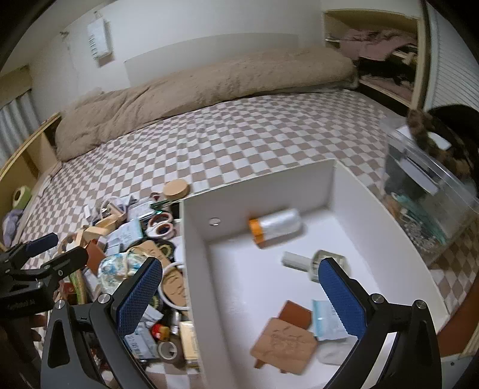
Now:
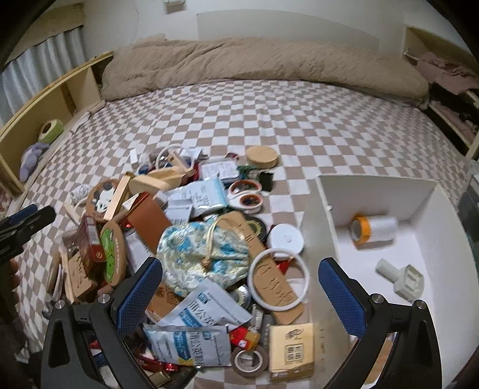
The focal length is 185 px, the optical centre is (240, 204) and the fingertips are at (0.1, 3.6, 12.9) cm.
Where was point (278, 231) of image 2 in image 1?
[180, 249]
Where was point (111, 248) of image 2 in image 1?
[77, 283]
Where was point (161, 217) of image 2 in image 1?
[101, 255]
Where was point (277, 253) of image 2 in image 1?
[179, 265]
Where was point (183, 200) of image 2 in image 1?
[115, 239]
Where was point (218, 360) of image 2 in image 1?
[150, 351]
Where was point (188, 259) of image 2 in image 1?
[116, 279]
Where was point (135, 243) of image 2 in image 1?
[90, 276]
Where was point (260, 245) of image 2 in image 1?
[168, 262]
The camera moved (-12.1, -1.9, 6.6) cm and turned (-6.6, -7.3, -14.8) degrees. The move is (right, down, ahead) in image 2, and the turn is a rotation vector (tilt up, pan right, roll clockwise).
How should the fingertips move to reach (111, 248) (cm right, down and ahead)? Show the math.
Same point in image 1: (77, 283)
Lens distortion: too large to triangulate
Estimated depth: about 19.2 cm
Right of the camera: about -16.7 cm
Down from the camera: about 5.7 cm
From the fingertips = (right, down, depth) - fingertips = (-16.7, 5.7, 19.2) - (0.1, 3.6, 12.9) = (-16.8, 2.1, 6.3) cm
Between the fingers? no
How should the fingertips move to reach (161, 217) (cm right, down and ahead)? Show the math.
Same point in image 1: (101, 255)
Lens distortion: too large to triangulate
Estimated depth: about 19.3 cm
Right of the camera: about -8.8 cm
Down from the camera: about 1.5 cm
From the fingertips = (right, down, depth) - fingertips = (-8.8, 1.5, 19.3) - (0.1, 3.6, 12.9) = (-8.9, -2.1, 6.4) cm
Between the fingers? no
